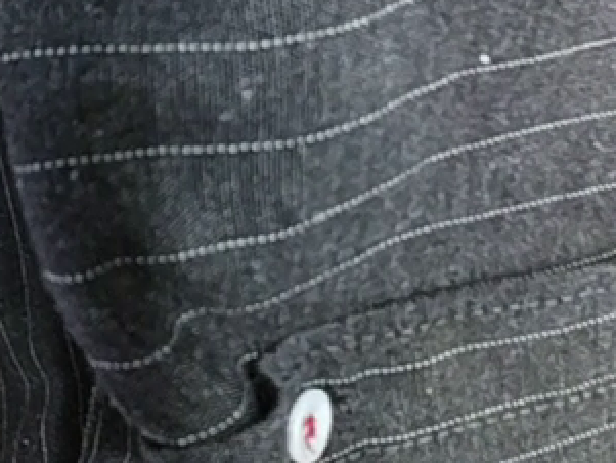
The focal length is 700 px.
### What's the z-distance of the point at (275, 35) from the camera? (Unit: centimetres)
Approx. 10.7 centimetres.

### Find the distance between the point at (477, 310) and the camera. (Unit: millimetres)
Approx. 139 millimetres.

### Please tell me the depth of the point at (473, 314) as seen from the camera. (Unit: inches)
Approx. 5.5 inches.

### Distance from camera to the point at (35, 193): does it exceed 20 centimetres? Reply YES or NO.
NO.

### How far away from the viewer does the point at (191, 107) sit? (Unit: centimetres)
Approx. 10.3 centimetres.

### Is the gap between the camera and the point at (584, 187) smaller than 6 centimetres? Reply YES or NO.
NO.

